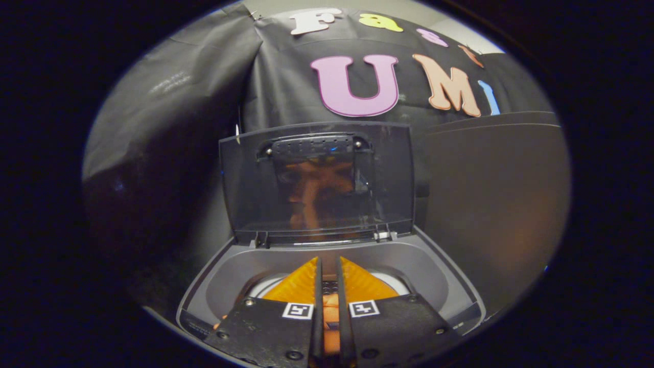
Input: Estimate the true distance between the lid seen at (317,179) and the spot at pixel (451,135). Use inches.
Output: 9.2 in.
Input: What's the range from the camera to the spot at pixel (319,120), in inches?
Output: 19.0 in.
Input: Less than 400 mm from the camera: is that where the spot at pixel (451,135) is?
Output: Yes.
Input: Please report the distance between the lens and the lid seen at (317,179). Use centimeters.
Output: 26.0 cm.
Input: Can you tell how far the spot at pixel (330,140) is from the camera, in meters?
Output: 0.246 m.
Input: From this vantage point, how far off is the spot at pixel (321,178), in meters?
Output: 0.260 m.
